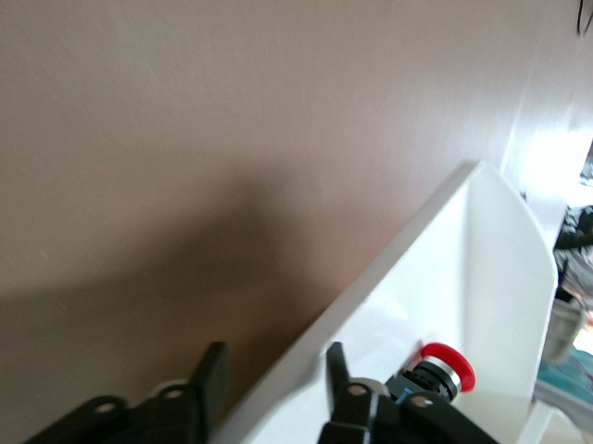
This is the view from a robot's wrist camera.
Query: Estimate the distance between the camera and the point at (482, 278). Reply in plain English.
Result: It's about 32.0 cm away.
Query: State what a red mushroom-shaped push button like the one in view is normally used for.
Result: It is normally used to stop a machine quickly in an emergency.
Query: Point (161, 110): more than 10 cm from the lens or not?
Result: Yes.
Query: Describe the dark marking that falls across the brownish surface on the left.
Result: It is a soft-edged, blurry shadow.
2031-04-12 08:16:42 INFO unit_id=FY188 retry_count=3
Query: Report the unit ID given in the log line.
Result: FY188
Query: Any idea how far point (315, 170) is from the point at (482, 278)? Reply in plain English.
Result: Around 18.1 cm.
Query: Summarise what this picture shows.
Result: Black gripper fingers are near a white, open container with a red-capped button in it, on a smooth brownish surface with a blurred shadow and some clutter at the right edge.
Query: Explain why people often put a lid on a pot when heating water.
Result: A lid traps heat and steam, so the water boils sooner and less energy is wasted.
